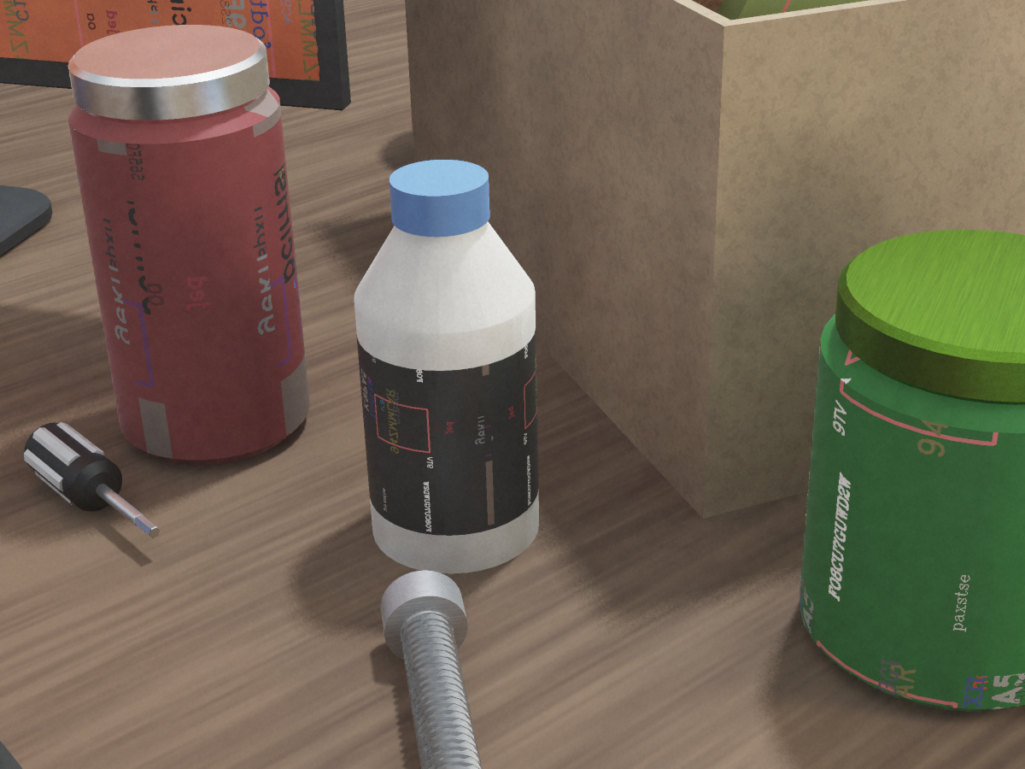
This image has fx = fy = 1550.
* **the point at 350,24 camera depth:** 1.069 m
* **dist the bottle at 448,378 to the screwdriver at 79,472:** 0.145 m
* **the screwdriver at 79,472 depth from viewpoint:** 0.529 m
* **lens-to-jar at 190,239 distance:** 0.517 m
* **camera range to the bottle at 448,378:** 0.469 m
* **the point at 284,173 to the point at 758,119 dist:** 0.171 m
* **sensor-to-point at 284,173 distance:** 0.541 m
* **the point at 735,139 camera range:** 0.465 m
